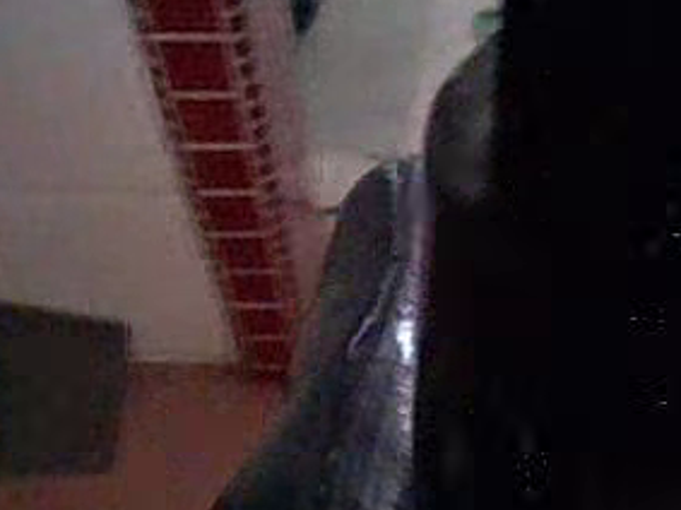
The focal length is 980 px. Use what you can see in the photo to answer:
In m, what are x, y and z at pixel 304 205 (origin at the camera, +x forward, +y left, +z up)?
(0.889, 0.030, 0.045)

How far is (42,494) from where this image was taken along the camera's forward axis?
918 mm

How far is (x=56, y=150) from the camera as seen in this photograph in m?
0.761

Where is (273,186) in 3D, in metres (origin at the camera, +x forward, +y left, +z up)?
(0.755, 0.048, 0.053)

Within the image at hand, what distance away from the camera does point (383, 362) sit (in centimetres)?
6.8

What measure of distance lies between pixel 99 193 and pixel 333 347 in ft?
2.457

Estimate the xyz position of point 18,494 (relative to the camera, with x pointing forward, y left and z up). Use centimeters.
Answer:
(92.1, 28.2, -21.2)

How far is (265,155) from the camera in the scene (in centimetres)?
73.1

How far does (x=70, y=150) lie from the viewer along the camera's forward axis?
759 mm

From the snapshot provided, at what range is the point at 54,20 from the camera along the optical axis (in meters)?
0.659

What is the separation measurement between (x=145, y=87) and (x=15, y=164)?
14.8 cm

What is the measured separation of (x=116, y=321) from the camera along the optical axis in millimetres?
935

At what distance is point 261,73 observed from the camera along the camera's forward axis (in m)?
0.687

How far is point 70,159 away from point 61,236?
0.102m

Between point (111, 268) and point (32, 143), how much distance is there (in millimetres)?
151

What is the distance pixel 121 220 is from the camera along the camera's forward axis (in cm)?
81.8
